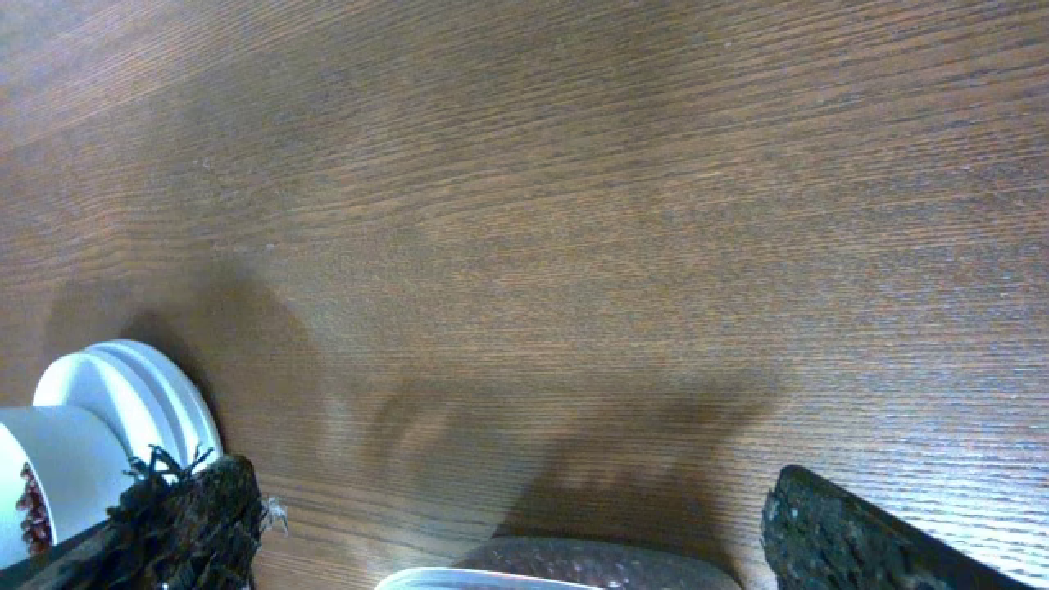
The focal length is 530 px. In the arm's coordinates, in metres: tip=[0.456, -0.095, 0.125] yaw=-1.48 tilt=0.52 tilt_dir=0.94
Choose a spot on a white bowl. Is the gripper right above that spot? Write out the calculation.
White bowl: pixel (53, 436)
Spot straight below the gripper: (650, 352)
Offset right in the picture: about -0.290 m
Offset up in the picture: about -0.058 m
Picture right, in the arm's axes = (cos(yaw), sin(yaw)) = (cos(-1.48), sin(-1.48)) = (0.091, -0.996)
Picture up, in the arm's axes = (-sin(yaw), cos(yaw)) = (0.996, 0.091)
Move = offset right * picture right + offset up * picture up = -0.290 * (0.091, -0.996) + (-0.058) * (0.996, 0.091) = (-0.084, 0.284) m
Target = tip + move = (0.456, -0.095) + (-0.084, 0.284) = (0.372, 0.189) m
Length of the move = sqrt((-0.084)^2 + 0.284^2) = 0.296 m
Lined up (within 0.02 m)? 0.296 >= 0.02, so no
